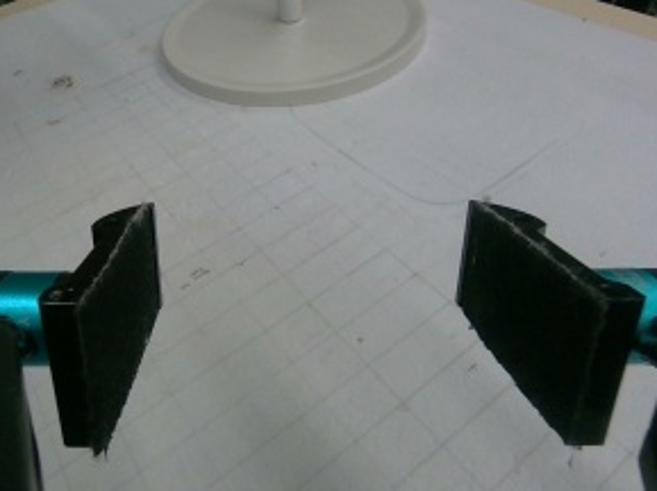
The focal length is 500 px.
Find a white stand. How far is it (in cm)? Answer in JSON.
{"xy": [273, 44], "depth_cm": 36.9}
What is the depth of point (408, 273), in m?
0.23
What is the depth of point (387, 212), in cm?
25.4
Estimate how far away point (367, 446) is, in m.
0.18
